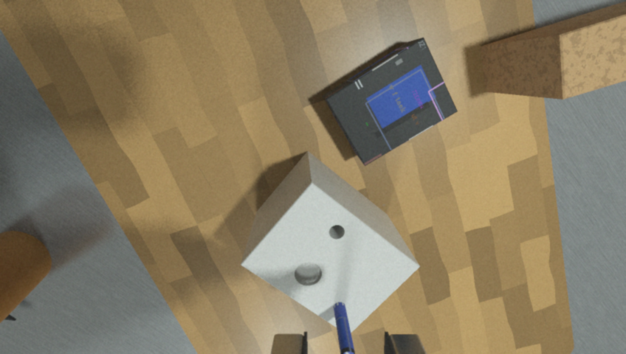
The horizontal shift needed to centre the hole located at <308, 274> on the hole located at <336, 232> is 0.033 metres.
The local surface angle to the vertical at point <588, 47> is 90 degrees.
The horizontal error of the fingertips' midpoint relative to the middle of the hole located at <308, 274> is 0.023 metres.
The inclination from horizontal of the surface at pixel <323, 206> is 0 degrees.
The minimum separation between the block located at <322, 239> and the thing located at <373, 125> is 0.022 metres.
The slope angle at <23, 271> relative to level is 84 degrees.
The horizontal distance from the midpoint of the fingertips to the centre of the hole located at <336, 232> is 0.010 metres.
